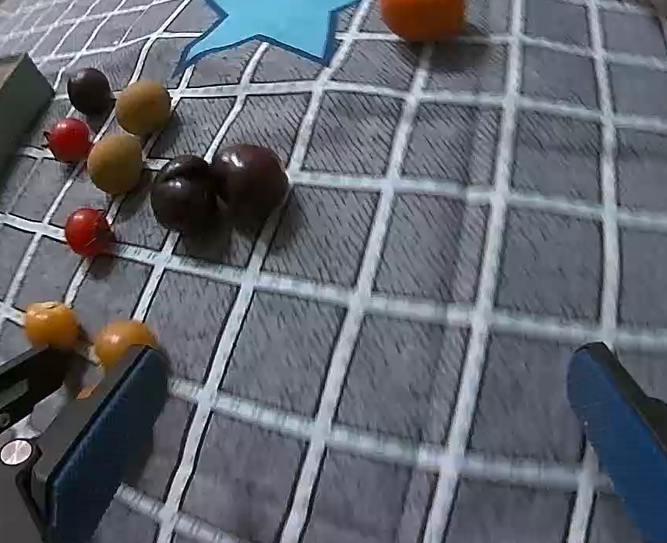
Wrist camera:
[INFO] closer one (the spot at pixel (393, 511), the spot at pixel (349, 353)): The spot at pixel (393, 511)
[INFO] Euclidean distance the spot at pixel (239, 103) to the spot at pixel (349, 353): 4.9 inches
[INFO] real distance the spot at pixel (236, 43) to the spot at pixel (117, 136): 3.2 inches
